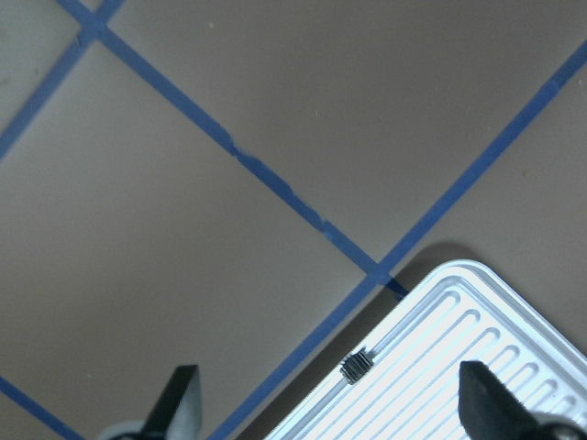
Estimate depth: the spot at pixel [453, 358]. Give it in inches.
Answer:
10.9 in.
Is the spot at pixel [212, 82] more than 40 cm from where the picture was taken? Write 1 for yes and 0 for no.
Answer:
0
